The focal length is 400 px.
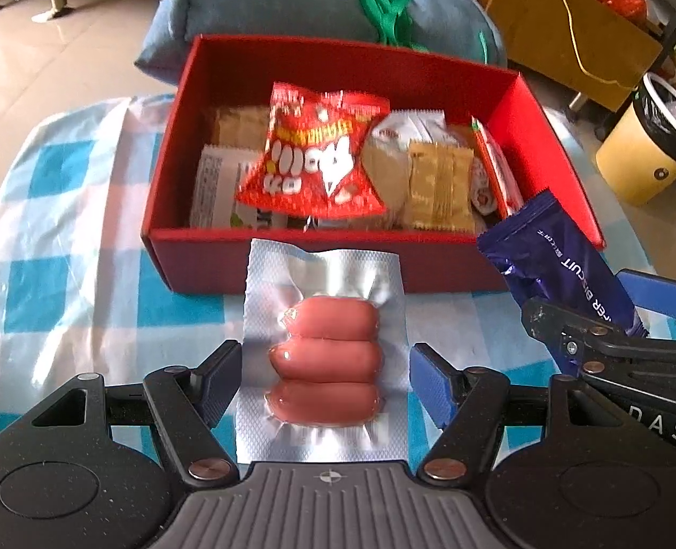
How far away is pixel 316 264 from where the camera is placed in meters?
0.158

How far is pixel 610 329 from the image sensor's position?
0.377ft

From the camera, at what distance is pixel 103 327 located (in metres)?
0.215

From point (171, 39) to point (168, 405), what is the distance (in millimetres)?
302

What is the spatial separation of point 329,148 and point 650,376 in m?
0.187

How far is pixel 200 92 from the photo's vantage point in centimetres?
25.9

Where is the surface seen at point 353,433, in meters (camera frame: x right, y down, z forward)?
(0.006, 0.059, 0.140)

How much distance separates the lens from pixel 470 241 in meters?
0.204

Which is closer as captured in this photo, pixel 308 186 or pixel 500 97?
pixel 308 186

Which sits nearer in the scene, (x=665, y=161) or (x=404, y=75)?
(x=404, y=75)

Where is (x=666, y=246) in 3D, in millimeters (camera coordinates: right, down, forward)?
(876, -63, 795)

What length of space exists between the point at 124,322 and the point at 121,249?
0.170 ft

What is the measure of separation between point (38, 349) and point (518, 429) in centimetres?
31.7

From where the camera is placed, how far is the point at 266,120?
10.37 inches

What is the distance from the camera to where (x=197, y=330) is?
0.748 feet

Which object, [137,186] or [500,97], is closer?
[137,186]

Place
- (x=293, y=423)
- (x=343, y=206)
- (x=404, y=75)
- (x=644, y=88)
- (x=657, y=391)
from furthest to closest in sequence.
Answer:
1. (x=644, y=88)
2. (x=404, y=75)
3. (x=343, y=206)
4. (x=293, y=423)
5. (x=657, y=391)

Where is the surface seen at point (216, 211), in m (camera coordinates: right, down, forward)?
(-0.069, -0.035, 0.218)

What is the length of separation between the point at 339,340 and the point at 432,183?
162mm

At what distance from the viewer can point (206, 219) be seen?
0.218 metres

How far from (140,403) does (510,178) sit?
0.973 ft

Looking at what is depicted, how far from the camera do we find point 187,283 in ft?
0.728

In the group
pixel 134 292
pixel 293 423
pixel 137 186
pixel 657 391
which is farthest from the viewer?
pixel 137 186
